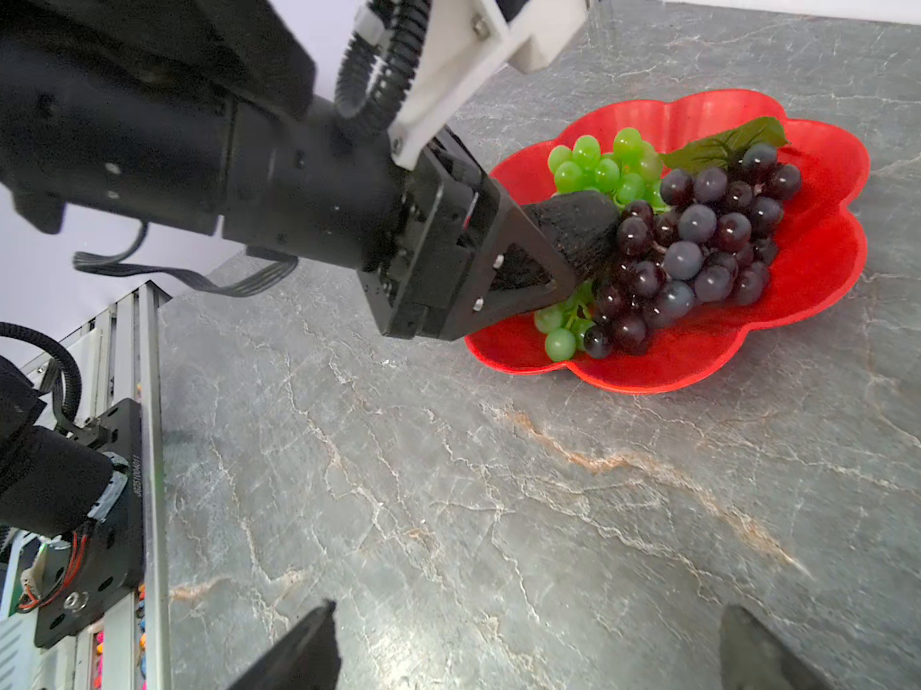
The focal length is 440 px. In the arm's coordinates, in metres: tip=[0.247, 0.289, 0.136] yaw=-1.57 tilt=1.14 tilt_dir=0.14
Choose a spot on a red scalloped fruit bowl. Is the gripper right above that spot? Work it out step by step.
Red scalloped fruit bowl: at (815, 270)
Where the gripper would land: (611, 686)
Error right in the picture ≈ 0.132 m
Error up in the picture ≈ 0.163 m
Picture right, in the arm's axes = (cos(yaw), sin(yaw)) = (cos(-1.57), sin(-1.57)) = (0.001, -1.000)
Picture up, in the arm's axes = (-sin(yaw), cos(yaw)) = (1.000, 0.001)
Move = error right × picture right + error up × picture up = 0.132 × (0.001, -1.000) + 0.163 × (1.000, 0.001) = (0.163, -0.132) m
Goal = tip + move = (0.247, 0.289) + (0.163, -0.132) = (0.410, 0.157) m
Distance to move = √(0.163² + (-0.132)²) = 0.210 m
Lined up (within 0.02 m)? 0.210 ≥ 0.02, so no
